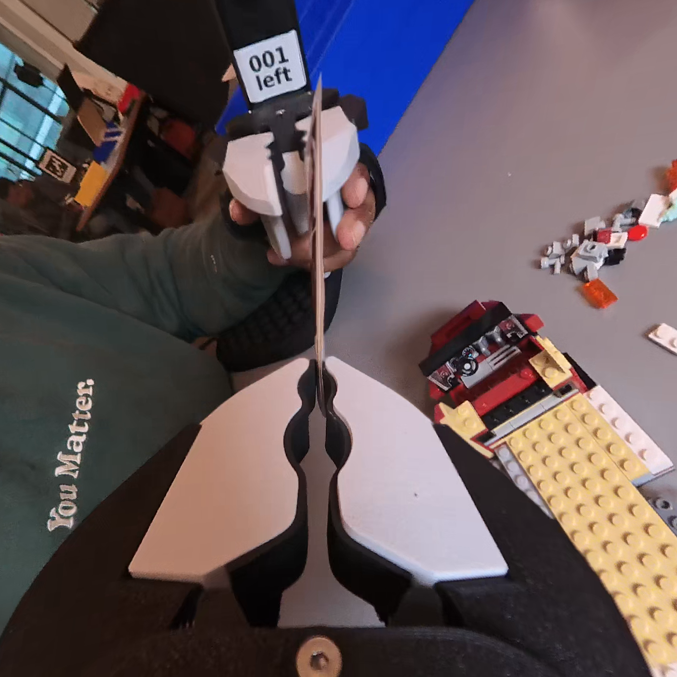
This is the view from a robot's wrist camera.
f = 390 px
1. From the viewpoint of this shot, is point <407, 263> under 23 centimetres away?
No
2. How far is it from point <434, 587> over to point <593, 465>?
About 14.7 centimetres.
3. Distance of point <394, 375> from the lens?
Roughly 28.9 centimetres.
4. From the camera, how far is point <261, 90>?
It's 27.3 centimetres away.
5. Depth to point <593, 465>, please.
About 17.0 centimetres.
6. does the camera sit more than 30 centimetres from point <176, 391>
Yes
